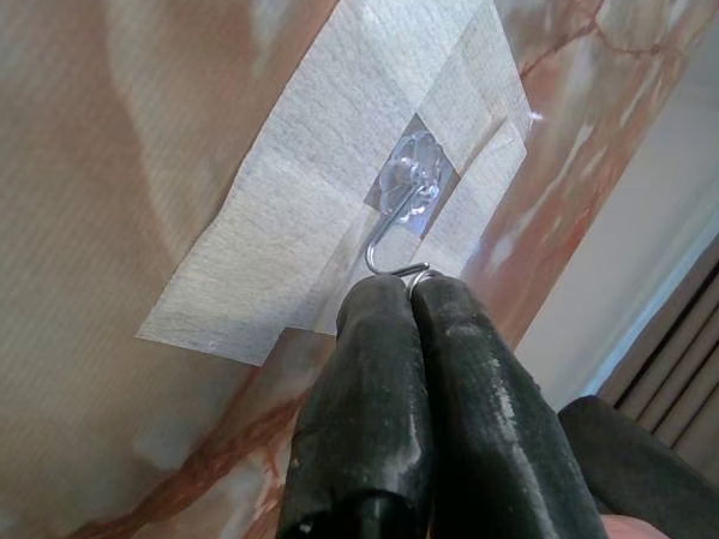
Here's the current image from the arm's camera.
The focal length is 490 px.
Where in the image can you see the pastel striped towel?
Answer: No pastel striped towel in view, so I can't say.
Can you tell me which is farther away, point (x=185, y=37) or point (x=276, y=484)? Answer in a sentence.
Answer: Comparing how far point (x=185, y=37) and point (x=276, y=484) are from the camera, the farther is point (x=276, y=484).
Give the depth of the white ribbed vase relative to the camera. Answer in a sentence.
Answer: This image doesn't seem to have a white ribbed vase in it.
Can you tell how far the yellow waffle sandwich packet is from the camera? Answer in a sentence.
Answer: I don't see a yellow waffle sandwich packet.
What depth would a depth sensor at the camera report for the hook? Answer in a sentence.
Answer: Looking through the camera, the hook is about 12.0 cm away.
